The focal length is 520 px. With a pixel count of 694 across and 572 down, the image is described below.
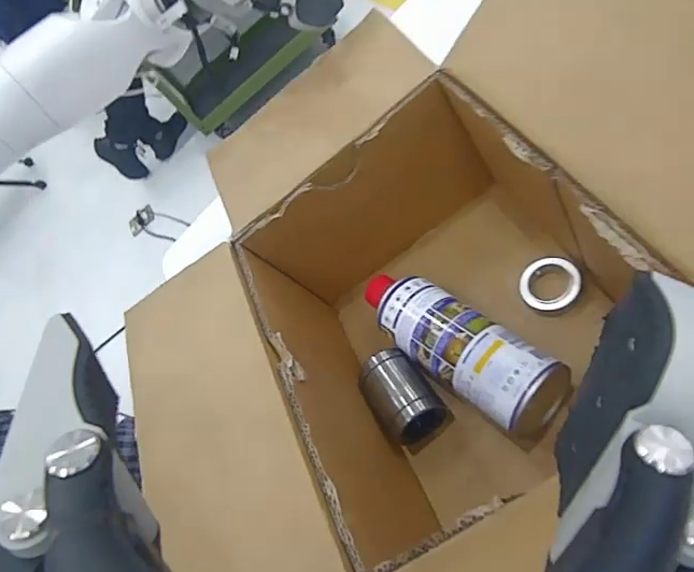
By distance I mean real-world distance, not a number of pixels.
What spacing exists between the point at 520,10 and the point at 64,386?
1.206ft

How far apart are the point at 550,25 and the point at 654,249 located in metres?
0.169

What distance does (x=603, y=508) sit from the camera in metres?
0.070

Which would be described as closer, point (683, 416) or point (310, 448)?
point (683, 416)

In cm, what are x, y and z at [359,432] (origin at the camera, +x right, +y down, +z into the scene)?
(0.6, 11.2, 39.3)

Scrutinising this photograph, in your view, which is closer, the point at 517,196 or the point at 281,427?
the point at 281,427

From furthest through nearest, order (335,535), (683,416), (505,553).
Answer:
(335,535) > (505,553) > (683,416)

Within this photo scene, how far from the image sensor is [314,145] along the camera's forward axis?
1.470 ft

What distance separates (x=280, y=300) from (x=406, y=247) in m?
0.154

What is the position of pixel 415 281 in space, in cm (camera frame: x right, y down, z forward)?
(5.6, -0.5, 44.5)

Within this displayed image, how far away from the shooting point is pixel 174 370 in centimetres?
41.0

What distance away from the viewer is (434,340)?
0.404 metres

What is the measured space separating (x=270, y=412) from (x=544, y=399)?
19.4 cm

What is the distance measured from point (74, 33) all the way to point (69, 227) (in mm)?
2100

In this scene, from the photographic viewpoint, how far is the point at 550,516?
0.744ft

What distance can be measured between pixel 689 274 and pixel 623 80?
12.0 centimetres

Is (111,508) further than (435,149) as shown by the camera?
No

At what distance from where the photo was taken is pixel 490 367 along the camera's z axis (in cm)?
36.7

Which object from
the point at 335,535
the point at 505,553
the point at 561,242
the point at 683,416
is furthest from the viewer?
the point at 561,242

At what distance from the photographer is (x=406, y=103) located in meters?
0.410

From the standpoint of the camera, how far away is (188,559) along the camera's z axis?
32.7 cm

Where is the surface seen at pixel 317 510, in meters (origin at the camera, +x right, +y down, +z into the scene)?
(-0.020, 0.133, 0.304)

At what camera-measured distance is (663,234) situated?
0.254 metres
